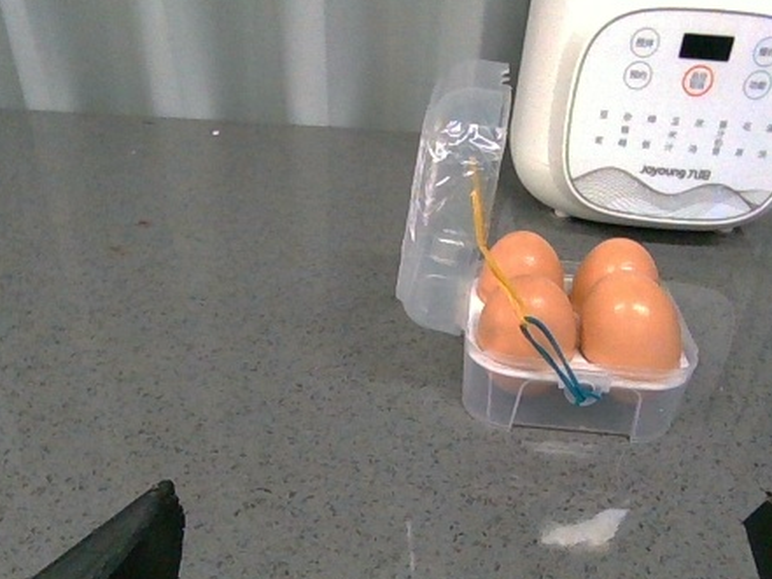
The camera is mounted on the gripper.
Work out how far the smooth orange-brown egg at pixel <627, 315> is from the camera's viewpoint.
28.4 centimeters

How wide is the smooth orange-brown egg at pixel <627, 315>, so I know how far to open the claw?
3.9 centimeters

